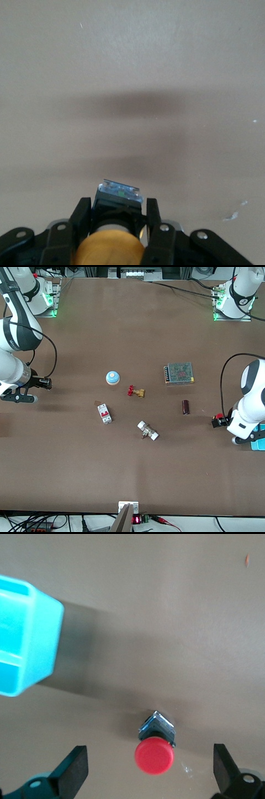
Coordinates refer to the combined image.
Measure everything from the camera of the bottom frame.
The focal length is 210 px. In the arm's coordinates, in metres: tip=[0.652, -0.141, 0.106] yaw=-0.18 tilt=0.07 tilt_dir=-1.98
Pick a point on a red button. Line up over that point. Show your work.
Red button: pixel (154, 755)
Going straight down, the gripper lands at: (158, 703)
Gap right in the picture: about -0.002 m
Gap up in the picture: about -0.029 m
Picture right, in the arm's axes = (cos(yaw), sin(yaw)) = (cos(-0.18), sin(-0.18)) = (0.984, -0.179)
Picture up, in the arm's axes = (-sin(yaw), cos(yaw)) = (0.179, 0.984)
Move = gap right * picture right + gap up * picture up = -0.002 * (0.984, -0.179) + (-0.029) * (0.179, 0.984) = (-0.007, -0.028) m
New position = tip + move = (0.652, -0.141) + (-0.007, -0.028) = (0.645, -0.169) m
Length of the move = sqrt((-0.007)^2 + (-0.028)^2) = 0.029 m
Lined up to begin with (within 0.02 m)? 0.029 >= 0.02, so no
